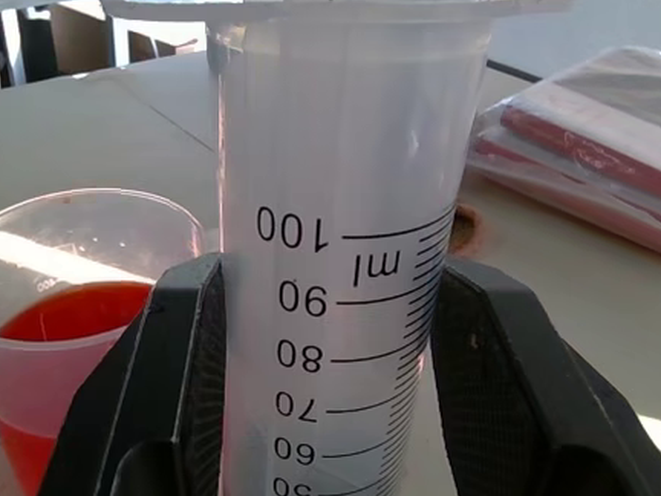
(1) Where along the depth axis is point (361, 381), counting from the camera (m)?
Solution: roughly 0.090 m
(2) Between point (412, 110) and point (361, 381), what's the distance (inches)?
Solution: roughly 1.6 in
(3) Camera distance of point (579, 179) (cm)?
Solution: roughly 43.7 cm
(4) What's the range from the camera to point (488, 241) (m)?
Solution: roughly 0.440 m
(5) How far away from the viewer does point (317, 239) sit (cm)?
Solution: roughly 7.9 cm
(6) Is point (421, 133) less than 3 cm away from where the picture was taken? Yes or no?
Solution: no
